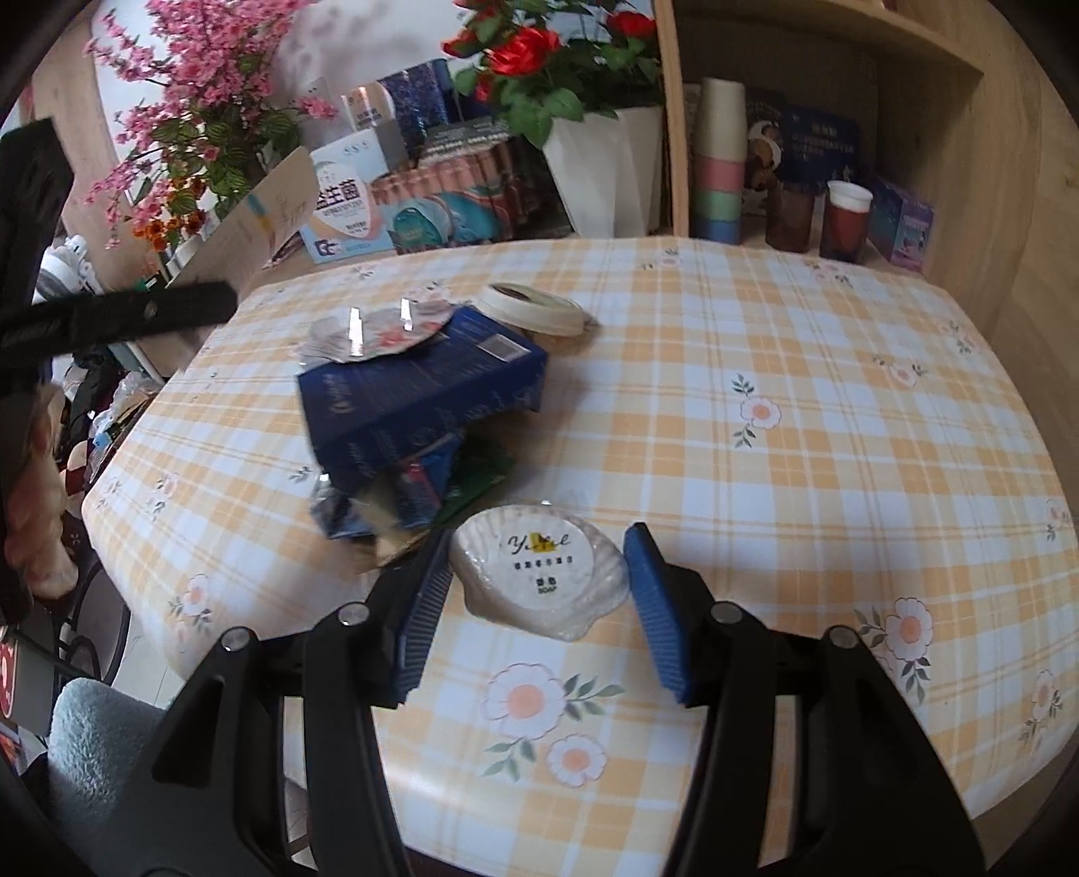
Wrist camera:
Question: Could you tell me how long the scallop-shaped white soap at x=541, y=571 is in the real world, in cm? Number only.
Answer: 5.1

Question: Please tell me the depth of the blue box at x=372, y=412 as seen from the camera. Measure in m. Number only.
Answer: 0.215

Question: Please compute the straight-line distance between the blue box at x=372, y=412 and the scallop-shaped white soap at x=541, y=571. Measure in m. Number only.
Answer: 0.149

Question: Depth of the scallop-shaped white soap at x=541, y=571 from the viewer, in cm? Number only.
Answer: 10.8

